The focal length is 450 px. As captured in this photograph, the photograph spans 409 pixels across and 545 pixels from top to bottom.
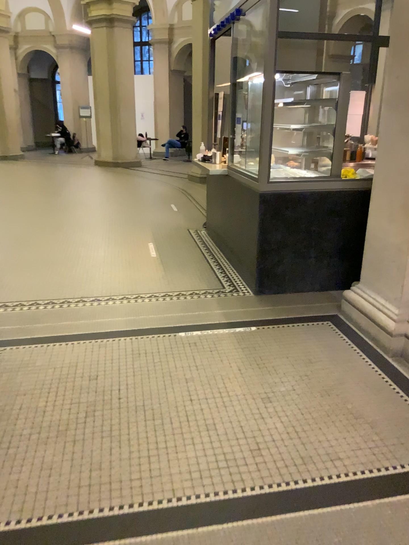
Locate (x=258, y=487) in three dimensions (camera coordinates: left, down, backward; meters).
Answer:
(-0.24, 0.96, -1.97)

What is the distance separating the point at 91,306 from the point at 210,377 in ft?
4.87

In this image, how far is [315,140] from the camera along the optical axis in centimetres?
453

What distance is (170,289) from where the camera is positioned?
4258 mm

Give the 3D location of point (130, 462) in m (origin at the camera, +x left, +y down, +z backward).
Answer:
(0.34, 0.91, -2.12)

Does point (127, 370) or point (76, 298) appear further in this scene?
point (76, 298)

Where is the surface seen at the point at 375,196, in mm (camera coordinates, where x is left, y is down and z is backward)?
(-1233, -509, -3266)

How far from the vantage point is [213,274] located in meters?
4.64

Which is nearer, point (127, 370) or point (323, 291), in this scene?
point (127, 370)

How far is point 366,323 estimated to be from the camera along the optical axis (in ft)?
10.9

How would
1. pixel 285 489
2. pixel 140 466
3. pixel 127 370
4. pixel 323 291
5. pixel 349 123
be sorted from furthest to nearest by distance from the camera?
pixel 323 291
pixel 349 123
pixel 127 370
pixel 140 466
pixel 285 489

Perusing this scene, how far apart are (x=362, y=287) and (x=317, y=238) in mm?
740

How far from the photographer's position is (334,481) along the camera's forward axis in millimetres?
2006

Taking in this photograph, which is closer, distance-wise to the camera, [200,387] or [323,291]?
[200,387]

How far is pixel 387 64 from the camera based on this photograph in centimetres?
305

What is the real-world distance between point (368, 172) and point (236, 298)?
1.53 m

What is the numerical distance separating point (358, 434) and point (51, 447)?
1531 mm

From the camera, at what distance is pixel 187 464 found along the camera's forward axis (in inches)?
82.8

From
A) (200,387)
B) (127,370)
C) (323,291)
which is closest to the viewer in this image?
(200,387)

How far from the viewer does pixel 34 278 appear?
448 cm

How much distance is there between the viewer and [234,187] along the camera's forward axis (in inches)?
181

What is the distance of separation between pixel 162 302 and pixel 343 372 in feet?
5.57

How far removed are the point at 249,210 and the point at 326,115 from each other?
1107 millimetres
